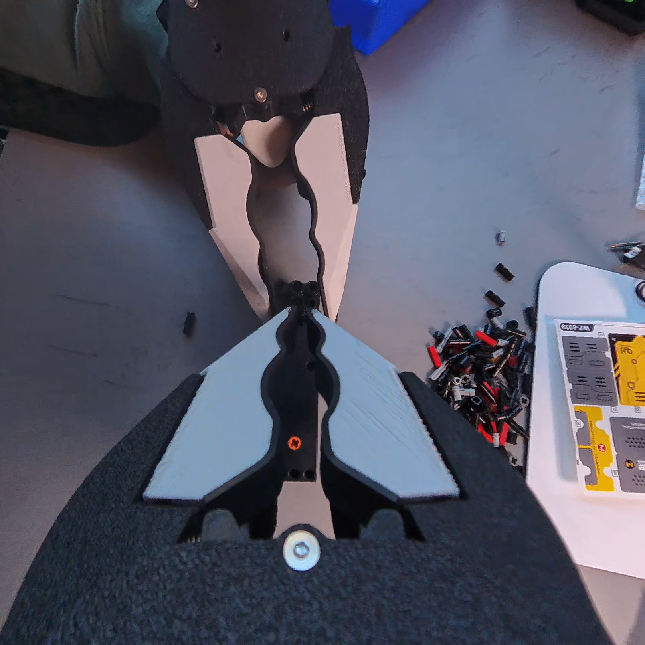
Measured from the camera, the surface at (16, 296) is 9 inches away.
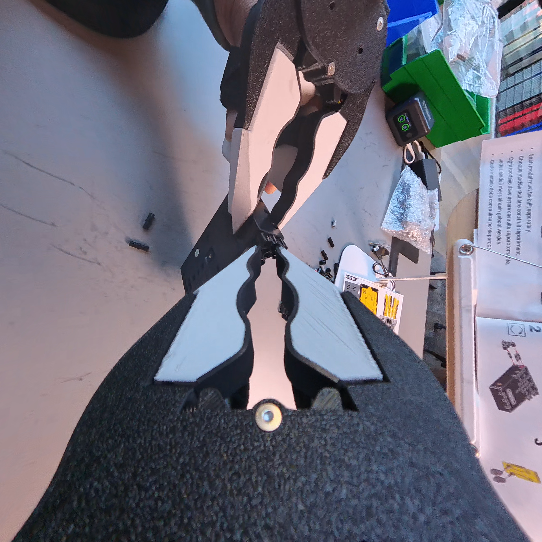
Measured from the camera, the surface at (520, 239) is 9 inches away.
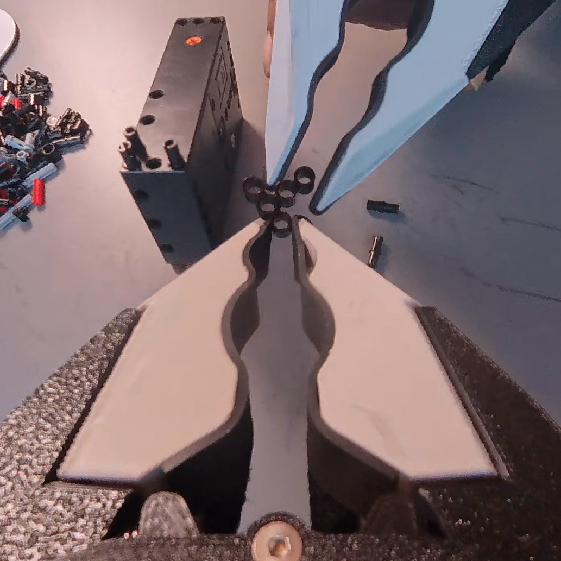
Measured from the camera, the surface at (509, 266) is 8 inches away.
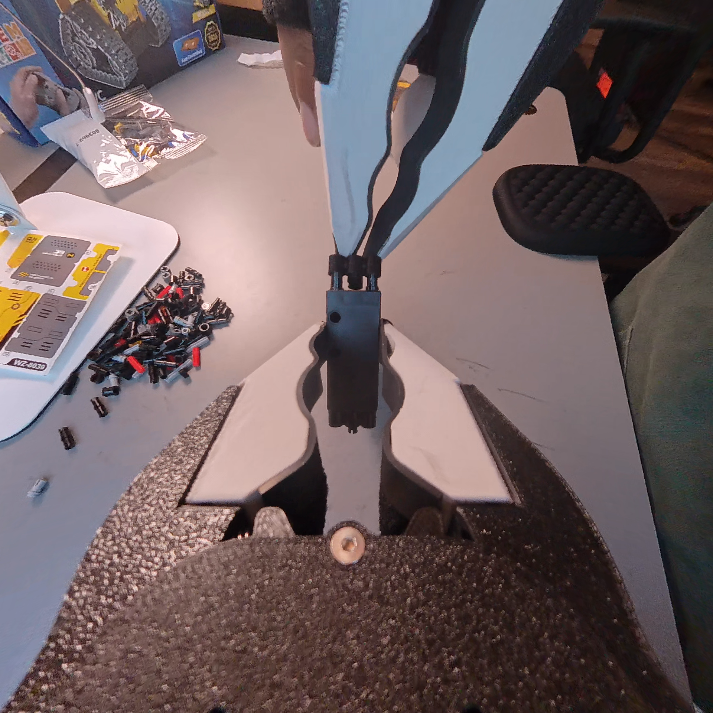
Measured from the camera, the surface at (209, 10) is 17 inches away.
